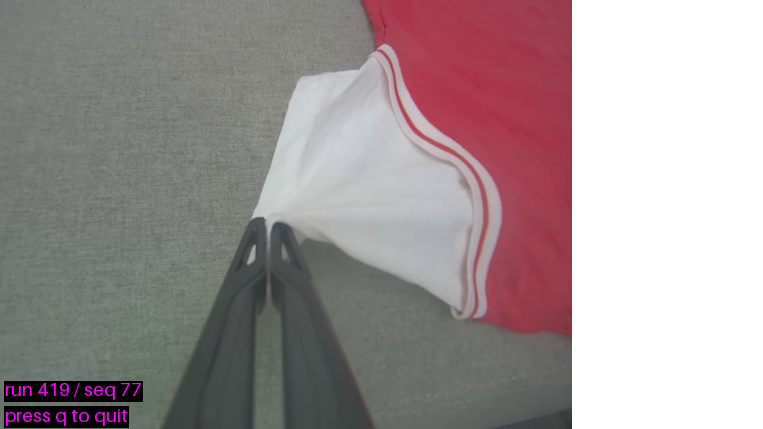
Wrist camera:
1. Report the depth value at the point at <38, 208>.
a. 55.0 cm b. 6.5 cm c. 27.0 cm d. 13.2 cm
d
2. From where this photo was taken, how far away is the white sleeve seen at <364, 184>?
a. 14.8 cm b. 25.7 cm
a
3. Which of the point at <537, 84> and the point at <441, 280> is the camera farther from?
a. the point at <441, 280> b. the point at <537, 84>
b
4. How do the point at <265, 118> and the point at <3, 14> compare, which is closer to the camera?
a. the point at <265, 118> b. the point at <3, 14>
a
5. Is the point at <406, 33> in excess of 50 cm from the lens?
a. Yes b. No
b
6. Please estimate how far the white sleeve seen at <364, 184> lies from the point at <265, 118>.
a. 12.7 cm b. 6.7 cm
b
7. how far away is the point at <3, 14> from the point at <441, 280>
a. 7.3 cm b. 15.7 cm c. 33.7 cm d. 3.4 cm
c
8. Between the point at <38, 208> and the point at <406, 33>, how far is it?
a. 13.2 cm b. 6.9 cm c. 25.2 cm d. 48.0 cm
c
